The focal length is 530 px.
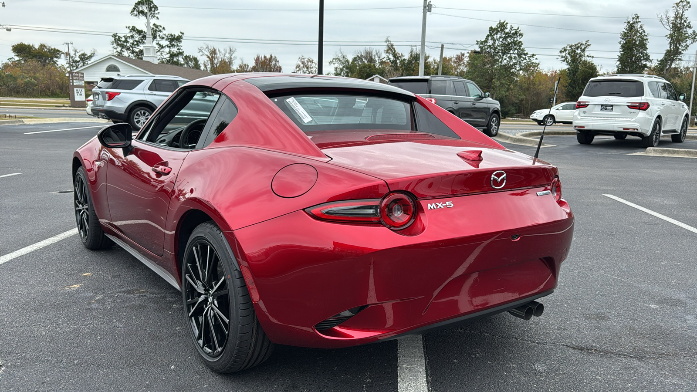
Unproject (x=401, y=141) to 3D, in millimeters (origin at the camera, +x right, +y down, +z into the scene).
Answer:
(284, -291, 2832)

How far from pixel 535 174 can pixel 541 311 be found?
659mm

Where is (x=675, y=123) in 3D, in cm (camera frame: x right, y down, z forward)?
(969, -214, 1566)

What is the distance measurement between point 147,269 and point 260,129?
2046 millimetres

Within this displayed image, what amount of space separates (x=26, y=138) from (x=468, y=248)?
51.6ft

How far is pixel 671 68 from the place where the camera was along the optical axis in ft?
152

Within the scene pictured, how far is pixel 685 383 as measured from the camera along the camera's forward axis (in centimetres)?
249

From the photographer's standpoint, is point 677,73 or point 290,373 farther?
point 677,73

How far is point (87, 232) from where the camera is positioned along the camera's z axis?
4414 millimetres

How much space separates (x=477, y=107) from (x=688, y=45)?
37500 millimetres

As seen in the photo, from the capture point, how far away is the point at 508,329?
10.1ft

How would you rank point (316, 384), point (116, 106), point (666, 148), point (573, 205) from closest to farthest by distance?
point (316, 384), point (573, 205), point (666, 148), point (116, 106)

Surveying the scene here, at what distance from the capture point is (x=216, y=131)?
9.30 feet

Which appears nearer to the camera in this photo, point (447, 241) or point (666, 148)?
point (447, 241)

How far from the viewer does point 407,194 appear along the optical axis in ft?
6.89

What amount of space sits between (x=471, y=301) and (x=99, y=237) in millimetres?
3305

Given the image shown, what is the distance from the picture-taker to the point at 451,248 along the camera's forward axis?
210 centimetres

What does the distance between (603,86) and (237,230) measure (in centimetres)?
1426

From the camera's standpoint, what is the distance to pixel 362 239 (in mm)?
1983

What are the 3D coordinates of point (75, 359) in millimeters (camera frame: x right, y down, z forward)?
(-1371, 818, 2646)

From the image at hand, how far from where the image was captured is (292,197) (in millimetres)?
2146

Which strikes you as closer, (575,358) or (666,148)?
(575,358)

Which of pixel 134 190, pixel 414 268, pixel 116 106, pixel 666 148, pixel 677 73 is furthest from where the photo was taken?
pixel 677 73
